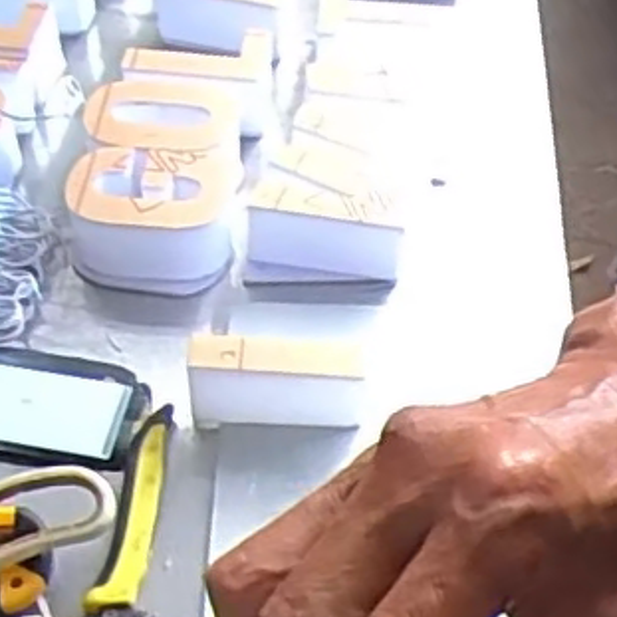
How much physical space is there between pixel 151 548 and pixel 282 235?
0.178 meters

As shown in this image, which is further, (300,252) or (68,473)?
(300,252)

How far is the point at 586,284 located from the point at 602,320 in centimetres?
136.7

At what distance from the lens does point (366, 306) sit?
1.929ft

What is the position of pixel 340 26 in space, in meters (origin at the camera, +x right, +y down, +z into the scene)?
(0.019, -0.171, 0.666)

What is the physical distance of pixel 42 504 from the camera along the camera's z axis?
0.479 meters

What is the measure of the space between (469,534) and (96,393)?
0.330m

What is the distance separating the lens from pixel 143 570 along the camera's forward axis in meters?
0.484

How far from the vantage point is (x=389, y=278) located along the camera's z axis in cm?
59.9

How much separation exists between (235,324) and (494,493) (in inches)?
14.06

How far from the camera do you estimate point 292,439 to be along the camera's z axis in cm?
53.4

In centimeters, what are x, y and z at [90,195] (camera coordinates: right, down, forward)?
(-11.2, -5.8, 56.9)

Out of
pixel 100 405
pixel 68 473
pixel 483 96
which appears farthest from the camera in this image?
pixel 483 96

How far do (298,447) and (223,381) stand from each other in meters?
0.052

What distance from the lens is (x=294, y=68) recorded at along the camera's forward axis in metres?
0.733

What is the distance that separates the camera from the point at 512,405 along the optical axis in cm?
27.1

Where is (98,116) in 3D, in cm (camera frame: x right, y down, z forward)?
(-11.6, -10.6, 61.0)

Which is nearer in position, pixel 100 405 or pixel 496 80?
pixel 100 405

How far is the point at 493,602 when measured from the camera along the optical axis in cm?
23.6

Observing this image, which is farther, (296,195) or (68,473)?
(296,195)

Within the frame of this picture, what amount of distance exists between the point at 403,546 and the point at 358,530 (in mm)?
11

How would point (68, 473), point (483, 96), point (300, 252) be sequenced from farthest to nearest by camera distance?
point (483, 96), point (300, 252), point (68, 473)

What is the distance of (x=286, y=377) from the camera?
0.508 metres
